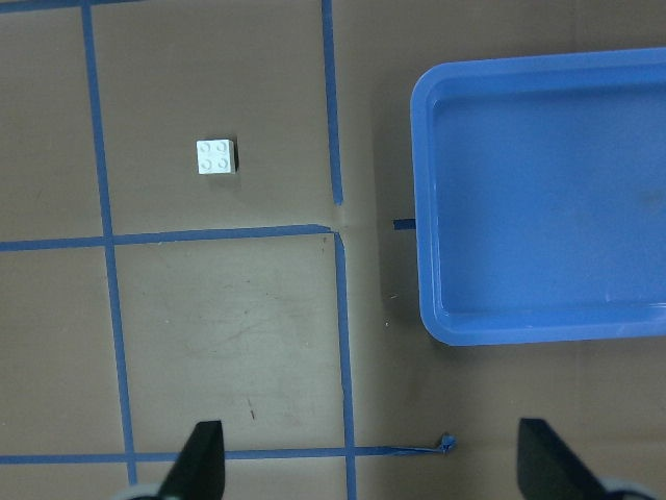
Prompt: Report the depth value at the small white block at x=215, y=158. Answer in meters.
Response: 0.47 meters.

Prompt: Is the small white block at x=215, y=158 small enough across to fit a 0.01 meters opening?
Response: No.

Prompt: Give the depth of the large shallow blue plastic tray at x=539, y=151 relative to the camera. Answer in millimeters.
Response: 471 millimeters.

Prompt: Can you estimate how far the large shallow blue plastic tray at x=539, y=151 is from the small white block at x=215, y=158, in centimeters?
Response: 32 centimeters.

